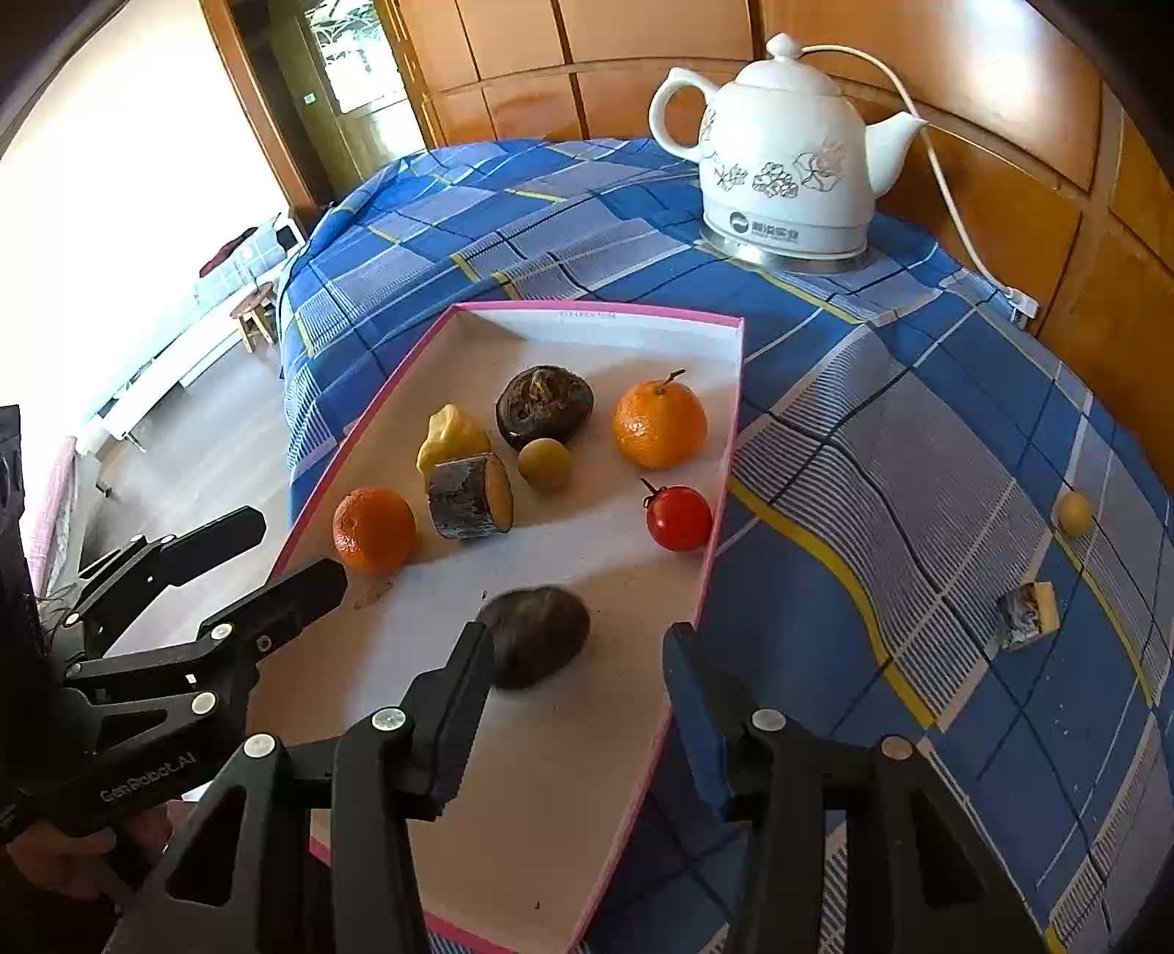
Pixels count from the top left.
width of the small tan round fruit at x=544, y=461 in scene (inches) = 0.9
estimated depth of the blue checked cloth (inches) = 7.5
